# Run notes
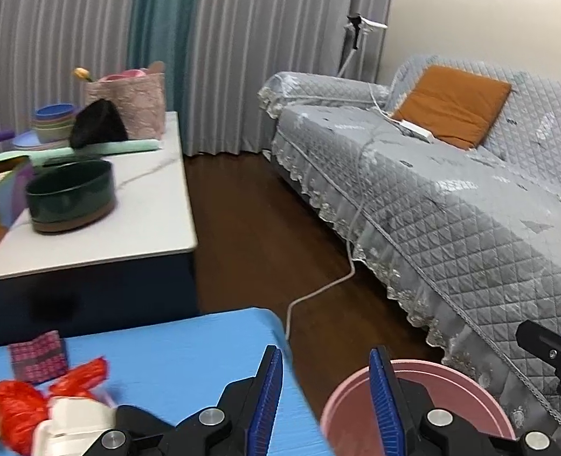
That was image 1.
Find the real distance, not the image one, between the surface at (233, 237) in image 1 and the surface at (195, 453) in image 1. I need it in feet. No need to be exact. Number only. 4
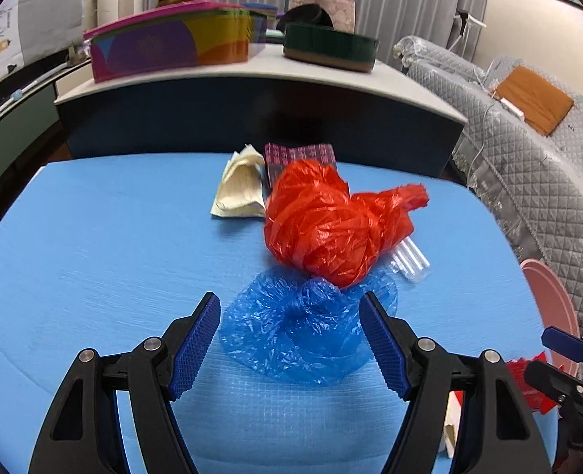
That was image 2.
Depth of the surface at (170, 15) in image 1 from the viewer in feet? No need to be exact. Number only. 5
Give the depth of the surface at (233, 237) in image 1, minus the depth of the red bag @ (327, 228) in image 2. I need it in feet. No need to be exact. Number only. 4
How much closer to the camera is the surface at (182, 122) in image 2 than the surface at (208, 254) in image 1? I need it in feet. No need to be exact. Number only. 3
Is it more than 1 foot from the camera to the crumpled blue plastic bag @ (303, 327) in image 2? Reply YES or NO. NO
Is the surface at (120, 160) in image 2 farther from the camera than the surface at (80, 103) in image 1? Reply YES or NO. NO
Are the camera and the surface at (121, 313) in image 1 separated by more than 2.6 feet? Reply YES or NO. NO
